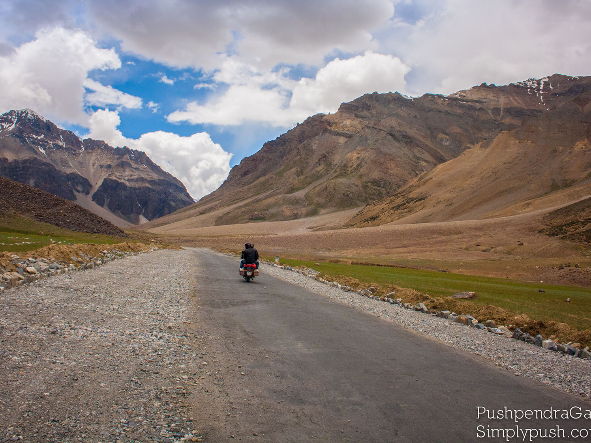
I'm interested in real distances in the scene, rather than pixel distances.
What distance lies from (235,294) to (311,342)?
7999 millimetres

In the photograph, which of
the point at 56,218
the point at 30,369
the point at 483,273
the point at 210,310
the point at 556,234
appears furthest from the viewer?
the point at 556,234

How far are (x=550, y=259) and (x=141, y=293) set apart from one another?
48.4m

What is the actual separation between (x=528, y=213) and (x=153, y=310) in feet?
282

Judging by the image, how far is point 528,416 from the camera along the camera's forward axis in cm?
548

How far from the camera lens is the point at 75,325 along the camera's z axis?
852 cm

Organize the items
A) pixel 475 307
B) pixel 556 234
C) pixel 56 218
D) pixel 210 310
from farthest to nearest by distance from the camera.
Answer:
pixel 556 234, pixel 56 218, pixel 475 307, pixel 210 310

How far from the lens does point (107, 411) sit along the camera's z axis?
4.65m

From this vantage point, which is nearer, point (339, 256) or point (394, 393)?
point (394, 393)

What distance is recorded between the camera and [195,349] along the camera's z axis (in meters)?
7.60

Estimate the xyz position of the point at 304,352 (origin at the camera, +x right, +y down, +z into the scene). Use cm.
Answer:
(21, 291, 787)

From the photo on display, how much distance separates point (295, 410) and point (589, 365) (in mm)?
8148

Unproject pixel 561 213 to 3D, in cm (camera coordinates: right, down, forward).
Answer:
(4916, -148, 6439)

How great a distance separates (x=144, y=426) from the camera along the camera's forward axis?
14.4 ft

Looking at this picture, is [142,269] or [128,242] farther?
[128,242]

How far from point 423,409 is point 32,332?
7.71 metres

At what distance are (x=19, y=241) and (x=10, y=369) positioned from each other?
24.8 metres

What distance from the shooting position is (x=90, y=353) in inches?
264

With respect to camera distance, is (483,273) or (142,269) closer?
(142,269)

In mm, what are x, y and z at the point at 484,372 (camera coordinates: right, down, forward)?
(4029, 3221, 7481)

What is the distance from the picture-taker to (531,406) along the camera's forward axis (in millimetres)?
5842

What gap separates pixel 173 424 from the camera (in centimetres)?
448

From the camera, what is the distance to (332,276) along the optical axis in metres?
27.0
